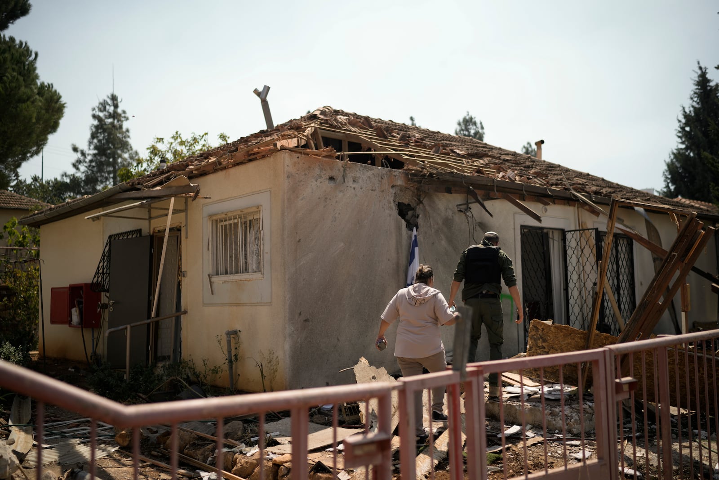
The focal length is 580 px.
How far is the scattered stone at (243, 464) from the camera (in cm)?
477.7
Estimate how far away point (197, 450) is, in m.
5.273
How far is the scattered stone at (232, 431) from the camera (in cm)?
556.6
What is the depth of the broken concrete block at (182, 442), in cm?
552.7
